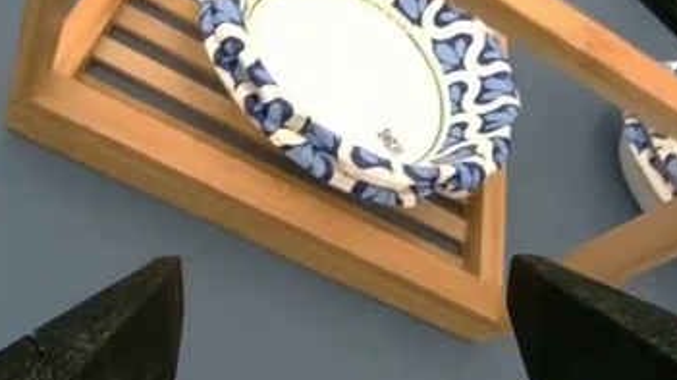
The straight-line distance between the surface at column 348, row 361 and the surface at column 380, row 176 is 85 mm.
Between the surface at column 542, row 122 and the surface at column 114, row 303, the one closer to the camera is the surface at column 114, row 303.
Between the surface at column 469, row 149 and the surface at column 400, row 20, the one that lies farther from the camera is the surface at column 400, row 20.
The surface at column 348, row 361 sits 284 mm from the camera.
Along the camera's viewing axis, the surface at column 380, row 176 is 275 mm out.
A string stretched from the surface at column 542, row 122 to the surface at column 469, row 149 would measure 168 mm.
